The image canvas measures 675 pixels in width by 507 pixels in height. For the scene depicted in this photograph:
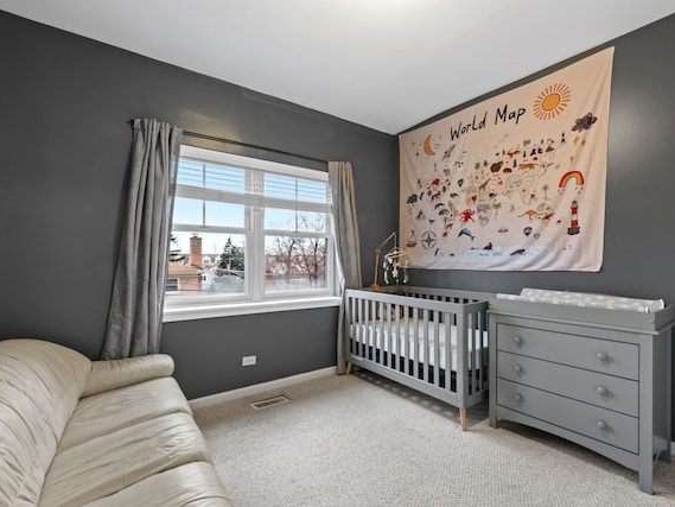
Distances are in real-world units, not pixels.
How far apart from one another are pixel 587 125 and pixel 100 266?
3.32 m

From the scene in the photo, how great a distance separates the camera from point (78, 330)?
215cm

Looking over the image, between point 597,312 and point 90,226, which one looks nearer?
point 597,312

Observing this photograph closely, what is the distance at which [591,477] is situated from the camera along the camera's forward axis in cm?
165

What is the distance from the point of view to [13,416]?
3.90ft

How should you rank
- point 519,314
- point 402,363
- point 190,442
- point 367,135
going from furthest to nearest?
point 367,135
point 402,363
point 519,314
point 190,442

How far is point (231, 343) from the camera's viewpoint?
8.85 ft

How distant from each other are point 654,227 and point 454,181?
4.76 ft

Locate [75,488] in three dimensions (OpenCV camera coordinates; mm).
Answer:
(-843, 757, 1112)

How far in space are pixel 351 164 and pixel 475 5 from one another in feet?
5.67

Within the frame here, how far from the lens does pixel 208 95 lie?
2.59 meters

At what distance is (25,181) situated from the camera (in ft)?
6.56

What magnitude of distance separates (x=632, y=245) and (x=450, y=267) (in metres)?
1.34

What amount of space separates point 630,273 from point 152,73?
342cm

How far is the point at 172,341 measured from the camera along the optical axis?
247cm

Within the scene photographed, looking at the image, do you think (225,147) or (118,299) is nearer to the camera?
(118,299)

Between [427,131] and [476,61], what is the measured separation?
3.20ft

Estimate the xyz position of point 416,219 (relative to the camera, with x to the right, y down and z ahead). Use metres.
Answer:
(0.82, -0.35, 3.41)

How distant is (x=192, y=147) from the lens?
2547 mm

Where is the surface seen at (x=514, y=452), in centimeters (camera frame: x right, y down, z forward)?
(101, 113, 187)

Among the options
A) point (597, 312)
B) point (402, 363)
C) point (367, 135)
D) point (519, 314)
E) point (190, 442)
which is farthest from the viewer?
point (367, 135)

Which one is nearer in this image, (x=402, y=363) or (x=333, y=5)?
(x=333, y=5)

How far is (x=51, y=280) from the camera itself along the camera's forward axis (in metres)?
2.08
